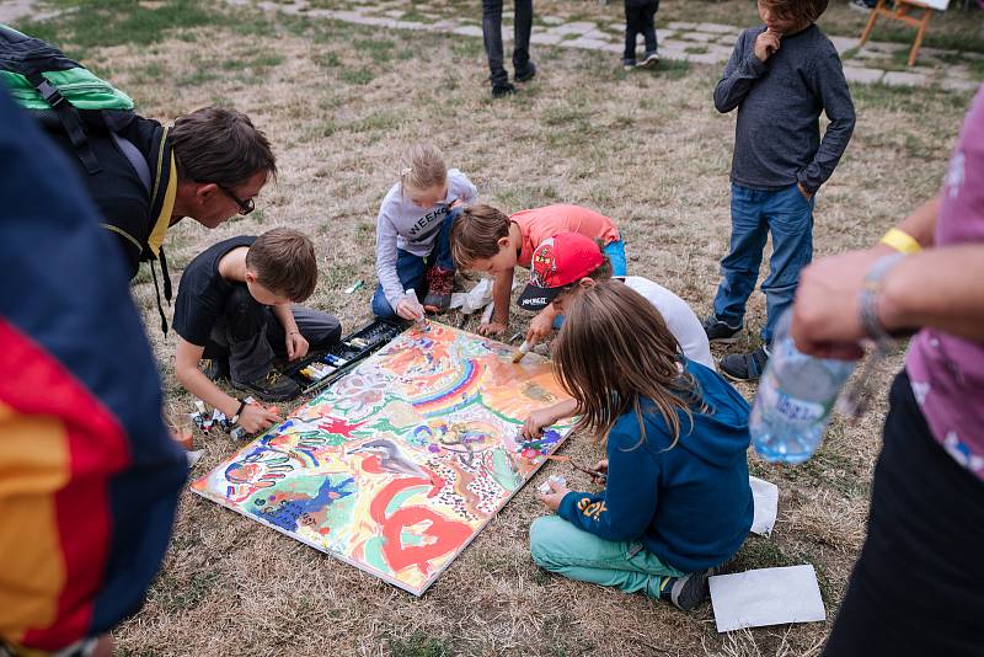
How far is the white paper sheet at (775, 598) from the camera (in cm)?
193.9
